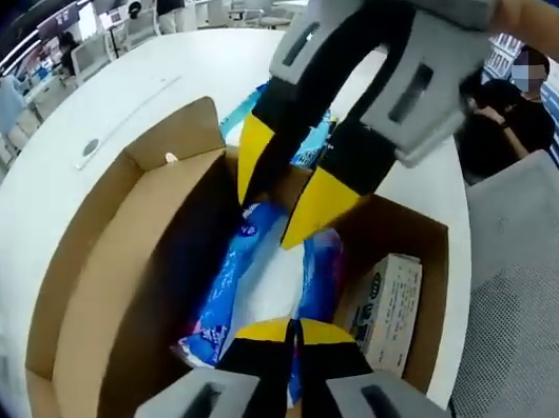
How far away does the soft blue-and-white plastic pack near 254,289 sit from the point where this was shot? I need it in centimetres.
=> 13.0 centimetres
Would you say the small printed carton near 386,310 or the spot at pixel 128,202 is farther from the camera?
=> the spot at pixel 128,202
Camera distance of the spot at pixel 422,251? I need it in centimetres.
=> 12.7 centimetres
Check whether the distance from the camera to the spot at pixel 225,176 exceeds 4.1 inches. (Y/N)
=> Y
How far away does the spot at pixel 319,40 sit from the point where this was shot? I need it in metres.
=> 0.073 metres
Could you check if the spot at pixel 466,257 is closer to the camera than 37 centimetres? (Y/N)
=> Y
